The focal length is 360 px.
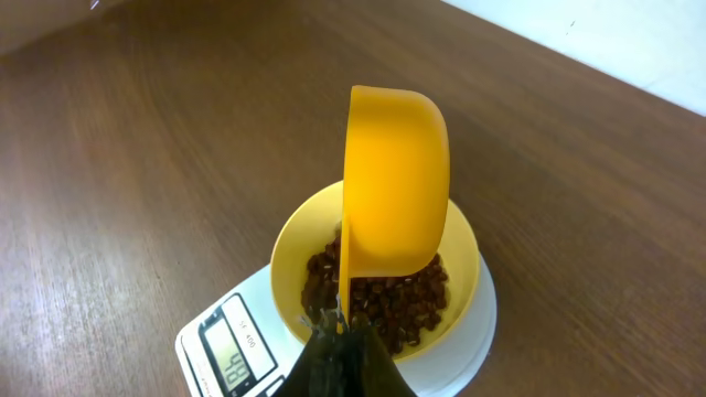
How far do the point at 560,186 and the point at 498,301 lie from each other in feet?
0.401

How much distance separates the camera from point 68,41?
655 mm

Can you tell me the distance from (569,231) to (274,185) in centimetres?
26.8

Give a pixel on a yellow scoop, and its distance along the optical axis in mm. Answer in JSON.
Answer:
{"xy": [394, 189], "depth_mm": 106}

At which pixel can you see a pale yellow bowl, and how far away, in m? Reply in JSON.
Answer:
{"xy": [289, 248], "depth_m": 0.229}

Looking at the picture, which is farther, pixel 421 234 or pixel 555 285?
pixel 555 285

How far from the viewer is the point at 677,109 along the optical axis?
33.4 centimetres

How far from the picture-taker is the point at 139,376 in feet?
0.899

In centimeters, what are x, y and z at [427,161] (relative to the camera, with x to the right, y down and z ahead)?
(2.3, -1.1, 10.9)

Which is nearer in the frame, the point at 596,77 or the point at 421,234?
the point at 421,234

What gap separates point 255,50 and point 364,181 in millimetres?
491

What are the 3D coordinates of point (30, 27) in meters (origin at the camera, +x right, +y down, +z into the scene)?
(-0.590, -0.315, 0.657)

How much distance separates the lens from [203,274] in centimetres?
31.8

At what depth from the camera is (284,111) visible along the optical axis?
0.431 meters

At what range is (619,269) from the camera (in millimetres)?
261

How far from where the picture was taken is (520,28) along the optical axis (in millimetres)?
432

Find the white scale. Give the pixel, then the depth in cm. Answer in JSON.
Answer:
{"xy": [479, 330], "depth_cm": 21.9}

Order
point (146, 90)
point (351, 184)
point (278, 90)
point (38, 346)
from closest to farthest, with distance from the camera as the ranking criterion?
1. point (351, 184)
2. point (38, 346)
3. point (278, 90)
4. point (146, 90)

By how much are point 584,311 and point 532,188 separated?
10.9 centimetres

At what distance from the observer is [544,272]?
26.9 centimetres
